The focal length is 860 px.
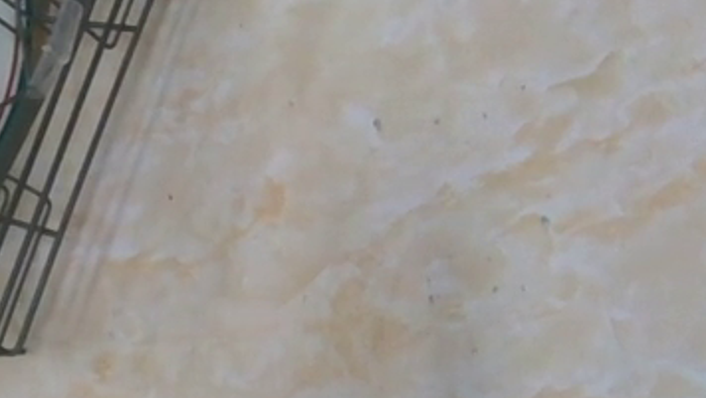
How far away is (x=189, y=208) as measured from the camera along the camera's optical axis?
0.410 meters

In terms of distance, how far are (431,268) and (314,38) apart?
0.418 feet

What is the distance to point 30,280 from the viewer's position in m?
0.424

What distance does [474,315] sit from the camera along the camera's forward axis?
1.163 ft

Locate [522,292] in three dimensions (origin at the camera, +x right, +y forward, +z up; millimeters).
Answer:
(64, 353, -37)

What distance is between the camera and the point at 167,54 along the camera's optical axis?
0.443 m

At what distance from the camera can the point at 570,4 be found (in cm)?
38.7

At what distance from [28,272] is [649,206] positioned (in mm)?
288

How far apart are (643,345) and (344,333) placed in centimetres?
11.3

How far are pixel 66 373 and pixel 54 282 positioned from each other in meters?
0.049

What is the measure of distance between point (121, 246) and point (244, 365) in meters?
0.092

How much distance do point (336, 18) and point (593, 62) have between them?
115mm

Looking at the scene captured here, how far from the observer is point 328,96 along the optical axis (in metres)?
0.407

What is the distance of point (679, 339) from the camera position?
0.331 meters

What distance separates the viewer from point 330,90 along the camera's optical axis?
1.339ft

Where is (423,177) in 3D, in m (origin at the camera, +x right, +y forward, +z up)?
(0.028, 0.381, 0.008)

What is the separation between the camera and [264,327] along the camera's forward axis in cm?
37.8

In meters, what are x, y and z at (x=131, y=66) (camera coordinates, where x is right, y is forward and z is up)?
(-0.116, 0.448, 0.070)
